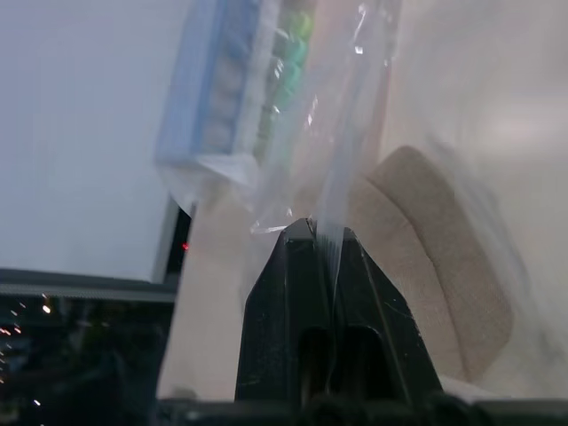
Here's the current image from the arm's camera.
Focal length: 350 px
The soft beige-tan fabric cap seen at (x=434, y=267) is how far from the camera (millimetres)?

It's 240 mm away.

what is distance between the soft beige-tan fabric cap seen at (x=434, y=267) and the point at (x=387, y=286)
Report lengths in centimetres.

approx 19.0 cm

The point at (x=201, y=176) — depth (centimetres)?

The point at (x=201, y=176) sits about 41.5 cm away.

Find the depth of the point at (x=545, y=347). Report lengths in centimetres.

Depth: 18.8 cm.

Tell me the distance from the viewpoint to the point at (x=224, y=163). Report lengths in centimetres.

The camera is 37.5 cm from the point at (x=224, y=163).

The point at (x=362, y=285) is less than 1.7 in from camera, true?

no

